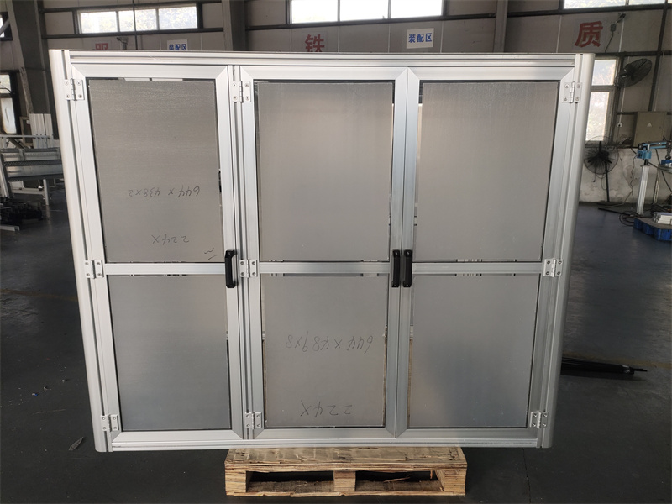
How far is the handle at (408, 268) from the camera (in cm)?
168.4
